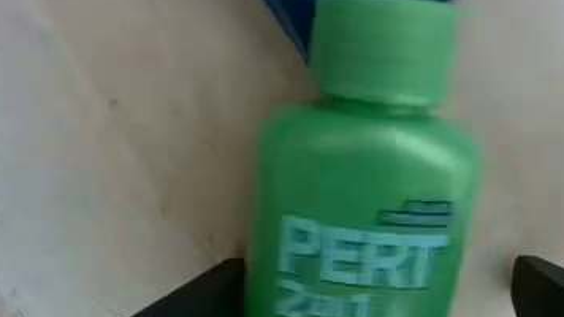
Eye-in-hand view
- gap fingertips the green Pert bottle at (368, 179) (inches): 1.6
